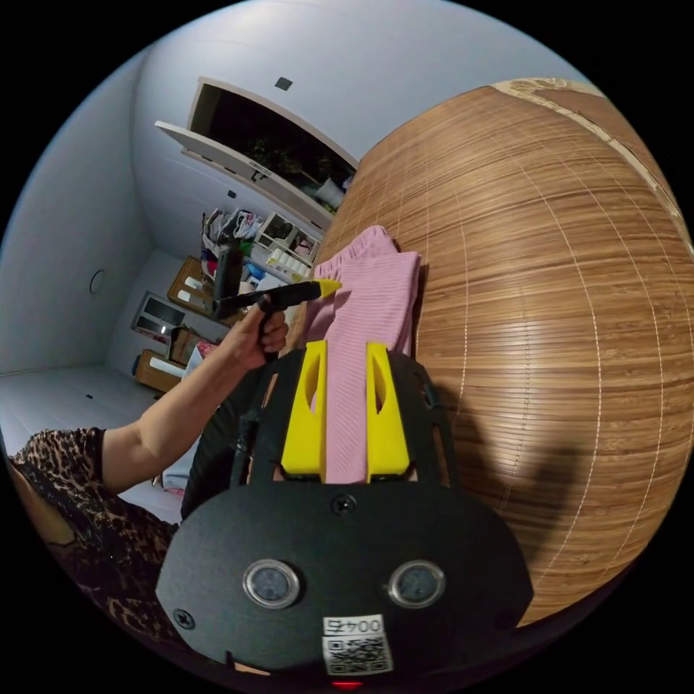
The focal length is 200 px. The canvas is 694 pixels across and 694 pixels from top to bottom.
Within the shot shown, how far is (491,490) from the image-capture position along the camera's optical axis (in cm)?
13.2

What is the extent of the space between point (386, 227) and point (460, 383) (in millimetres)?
397

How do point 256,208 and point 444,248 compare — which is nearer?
point 444,248

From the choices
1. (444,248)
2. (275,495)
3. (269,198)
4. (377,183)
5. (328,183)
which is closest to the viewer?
(275,495)

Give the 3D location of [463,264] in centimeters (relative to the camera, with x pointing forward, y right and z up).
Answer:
(23.9, 15.9, 12.2)

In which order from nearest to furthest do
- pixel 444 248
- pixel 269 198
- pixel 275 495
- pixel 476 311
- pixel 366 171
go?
pixel 275 495, pixel 476 311, pixel 444 248, pixel 366 171, pixel 269 198

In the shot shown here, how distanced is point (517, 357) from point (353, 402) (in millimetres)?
199

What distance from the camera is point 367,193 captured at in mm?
601

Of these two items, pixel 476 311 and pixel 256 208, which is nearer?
pixel 476 311

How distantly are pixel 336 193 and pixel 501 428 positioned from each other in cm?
374.2

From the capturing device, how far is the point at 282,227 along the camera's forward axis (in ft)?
7.887

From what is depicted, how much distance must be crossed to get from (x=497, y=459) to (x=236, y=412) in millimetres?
715

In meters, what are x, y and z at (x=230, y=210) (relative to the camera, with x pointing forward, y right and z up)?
(2.331, -1.820, 2.167)

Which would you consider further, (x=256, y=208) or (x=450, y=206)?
(x=256, y=208)

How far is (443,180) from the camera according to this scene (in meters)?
0.322

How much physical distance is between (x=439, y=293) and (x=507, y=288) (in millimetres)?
93

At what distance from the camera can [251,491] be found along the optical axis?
0.153 ft

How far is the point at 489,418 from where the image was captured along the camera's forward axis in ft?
0.532

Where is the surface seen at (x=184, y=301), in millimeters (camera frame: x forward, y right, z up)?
(3923, -4052, 1267)

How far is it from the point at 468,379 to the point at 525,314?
94 mm

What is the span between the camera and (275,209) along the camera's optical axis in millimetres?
2256

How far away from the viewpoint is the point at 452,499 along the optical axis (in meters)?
0.045

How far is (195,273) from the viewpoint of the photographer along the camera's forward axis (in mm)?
3965
